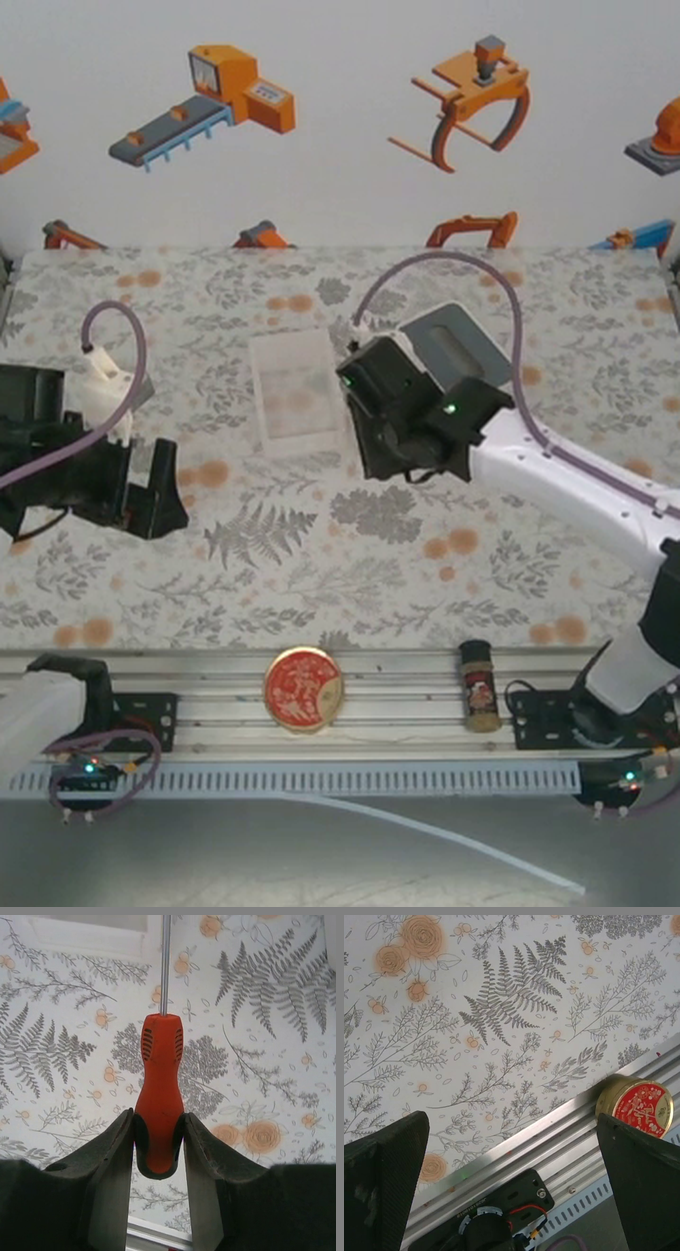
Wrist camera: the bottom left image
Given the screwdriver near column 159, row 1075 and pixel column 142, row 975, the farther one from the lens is pixel column 142, row 975.
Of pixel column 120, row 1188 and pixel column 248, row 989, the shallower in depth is pixel column 120, row 1188.
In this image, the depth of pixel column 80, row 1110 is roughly 305 mm.
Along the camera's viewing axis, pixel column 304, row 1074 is 285 mm out.
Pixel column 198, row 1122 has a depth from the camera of 123 mm.
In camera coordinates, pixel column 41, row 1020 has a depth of 282 mm.
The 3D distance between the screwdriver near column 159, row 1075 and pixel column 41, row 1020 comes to 213 mm.
